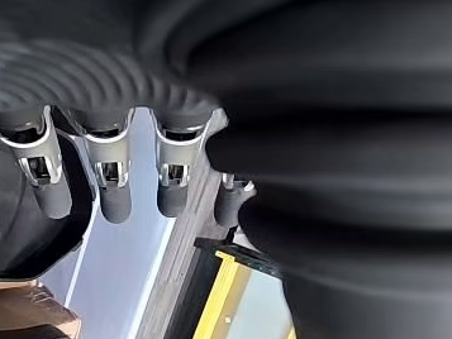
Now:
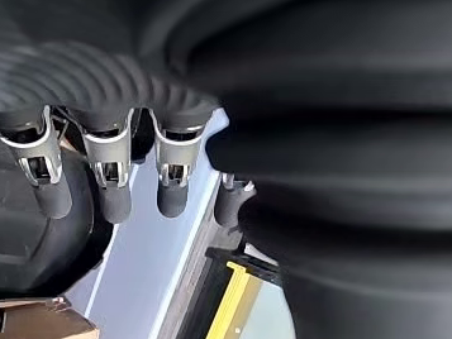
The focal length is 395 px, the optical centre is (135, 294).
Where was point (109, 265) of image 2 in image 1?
[89, 248]
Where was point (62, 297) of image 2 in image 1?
[40, 285]
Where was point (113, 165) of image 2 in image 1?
on the gripper
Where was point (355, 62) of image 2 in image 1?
on the gripper
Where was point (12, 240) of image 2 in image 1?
out of view
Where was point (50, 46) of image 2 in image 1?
on the gripper
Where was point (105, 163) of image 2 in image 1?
on the gripper
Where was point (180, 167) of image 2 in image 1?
on the gripper
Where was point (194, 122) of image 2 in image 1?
on the gripper
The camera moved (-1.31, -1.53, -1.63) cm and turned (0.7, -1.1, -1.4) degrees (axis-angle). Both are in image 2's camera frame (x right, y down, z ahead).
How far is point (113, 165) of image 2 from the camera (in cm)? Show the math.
Match in image 1: it moves with the camera, so can't triangulate
Estimated depth: about 15.6 cm
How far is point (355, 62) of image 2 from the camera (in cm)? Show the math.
Match in image 1: it moves with the camera, so can't triangulate
Estimated depth: about 4.4 cm
